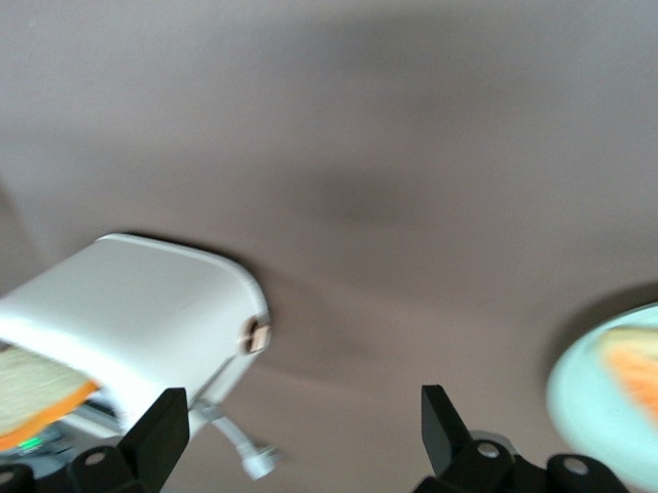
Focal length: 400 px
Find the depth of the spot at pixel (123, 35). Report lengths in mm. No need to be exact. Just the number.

343

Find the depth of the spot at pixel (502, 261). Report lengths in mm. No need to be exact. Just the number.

312

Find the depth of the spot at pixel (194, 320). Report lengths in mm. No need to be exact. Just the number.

347

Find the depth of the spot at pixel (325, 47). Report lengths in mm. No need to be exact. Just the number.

285

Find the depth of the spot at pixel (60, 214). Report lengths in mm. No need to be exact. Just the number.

502

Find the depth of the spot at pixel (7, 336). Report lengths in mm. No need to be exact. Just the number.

338

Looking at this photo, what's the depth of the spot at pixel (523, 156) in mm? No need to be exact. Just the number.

270

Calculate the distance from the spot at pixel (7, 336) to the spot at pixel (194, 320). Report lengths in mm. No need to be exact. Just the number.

160

